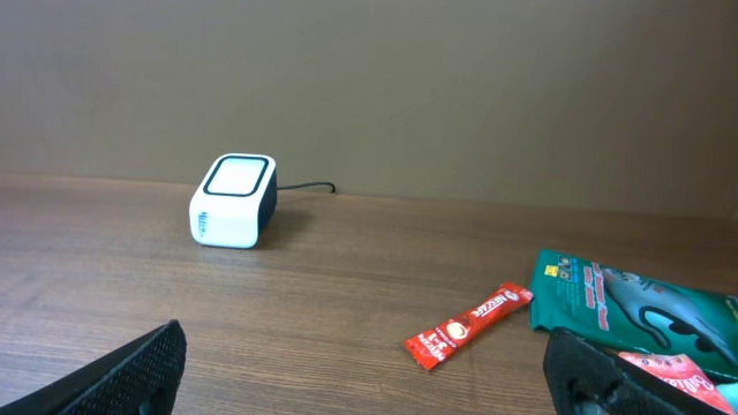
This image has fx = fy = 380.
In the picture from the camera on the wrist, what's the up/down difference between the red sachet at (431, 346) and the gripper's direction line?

17.9 cm down

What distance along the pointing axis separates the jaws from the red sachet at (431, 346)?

about 17.8 cm

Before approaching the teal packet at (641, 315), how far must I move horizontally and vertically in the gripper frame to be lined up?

26.5 cm to the right, 17.4 cm down

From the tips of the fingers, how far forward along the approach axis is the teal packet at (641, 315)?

about 21.2 cm

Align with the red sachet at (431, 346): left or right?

right

